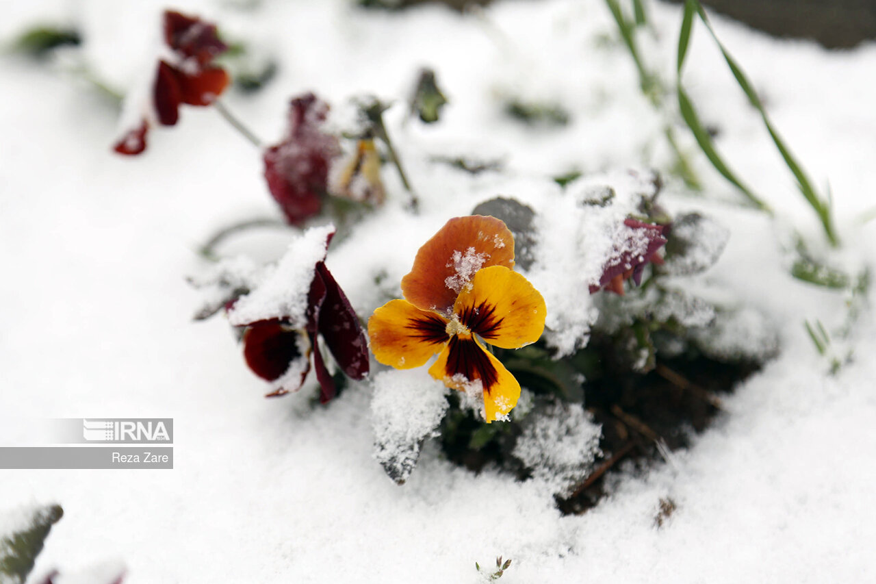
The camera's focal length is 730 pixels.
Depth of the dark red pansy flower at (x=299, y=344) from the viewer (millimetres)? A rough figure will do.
Roughly 241 millimetres.
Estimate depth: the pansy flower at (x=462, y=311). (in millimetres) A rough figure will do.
It's roughly 203 millimetres from the lens.
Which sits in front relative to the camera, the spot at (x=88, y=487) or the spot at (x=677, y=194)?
It looks like the spot at (x=88, y=487) is nearer.
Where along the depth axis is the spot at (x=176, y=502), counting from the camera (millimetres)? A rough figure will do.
It's about 237 millimetres away.
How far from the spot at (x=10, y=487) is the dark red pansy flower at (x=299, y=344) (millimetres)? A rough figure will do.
Close to 108 millimetres.
